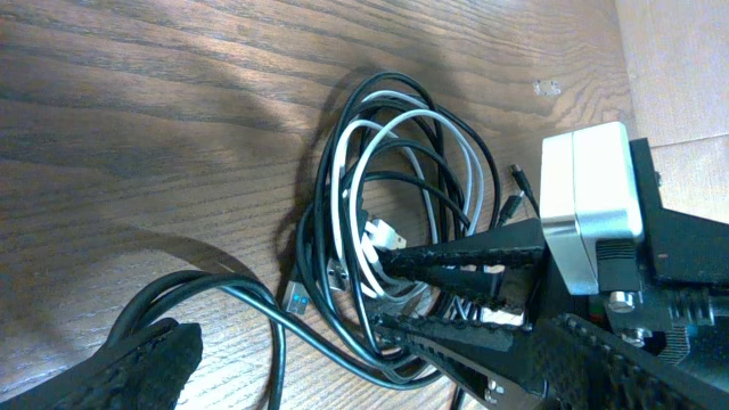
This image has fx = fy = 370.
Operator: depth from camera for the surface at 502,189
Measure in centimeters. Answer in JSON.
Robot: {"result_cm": 31.5}
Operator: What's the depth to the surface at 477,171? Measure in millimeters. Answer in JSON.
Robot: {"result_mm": 283}
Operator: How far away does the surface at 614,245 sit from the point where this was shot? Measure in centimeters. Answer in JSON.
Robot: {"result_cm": 9.7}
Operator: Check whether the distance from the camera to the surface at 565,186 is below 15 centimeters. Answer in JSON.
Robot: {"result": true}
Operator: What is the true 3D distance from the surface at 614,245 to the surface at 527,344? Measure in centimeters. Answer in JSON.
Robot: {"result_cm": 5.6}
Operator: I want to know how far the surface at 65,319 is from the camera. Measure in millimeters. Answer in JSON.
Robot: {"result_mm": 110}
